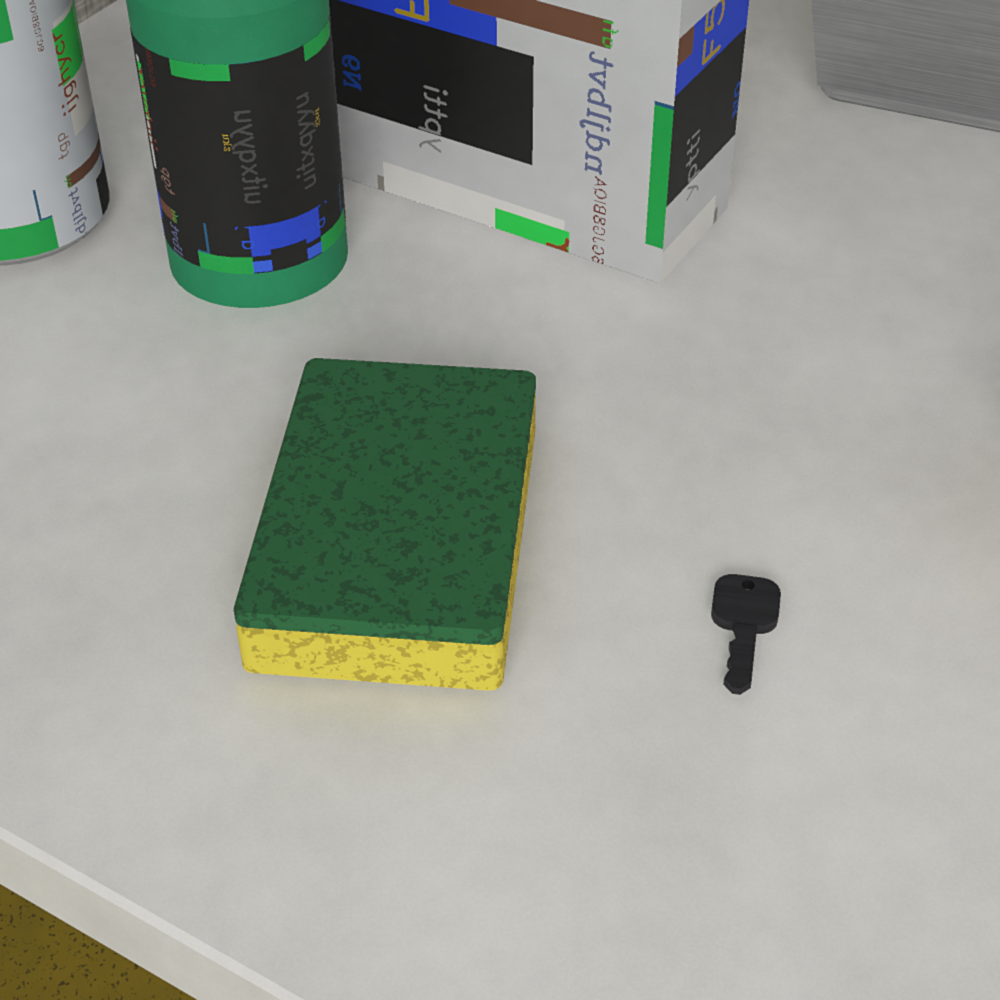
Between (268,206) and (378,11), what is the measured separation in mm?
88

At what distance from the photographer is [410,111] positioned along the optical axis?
630 mm

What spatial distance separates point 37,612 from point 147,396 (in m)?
0.101

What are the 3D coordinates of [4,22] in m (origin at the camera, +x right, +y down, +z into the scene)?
(-0.165, -0.159, 0.564)

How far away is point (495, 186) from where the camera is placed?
63.0 centimetres

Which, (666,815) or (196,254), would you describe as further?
(196,254)

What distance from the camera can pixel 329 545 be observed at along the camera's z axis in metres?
0.481

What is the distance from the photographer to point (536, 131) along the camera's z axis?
60.4 centimetres

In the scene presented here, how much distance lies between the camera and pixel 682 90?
1.864ft

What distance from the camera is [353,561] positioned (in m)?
0.477

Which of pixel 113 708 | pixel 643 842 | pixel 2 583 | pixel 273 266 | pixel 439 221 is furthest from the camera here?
pixel 439 221

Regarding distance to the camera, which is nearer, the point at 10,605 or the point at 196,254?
the point at 10,605

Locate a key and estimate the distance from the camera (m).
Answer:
(744,621), 0.489 m

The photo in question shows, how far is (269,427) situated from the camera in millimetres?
559

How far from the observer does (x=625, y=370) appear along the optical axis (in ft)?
1.904

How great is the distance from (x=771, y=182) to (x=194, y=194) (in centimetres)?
23.0

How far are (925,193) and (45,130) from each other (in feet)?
1.093

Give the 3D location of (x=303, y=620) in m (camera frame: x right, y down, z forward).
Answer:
(-0.054, 0.033, 0.461)
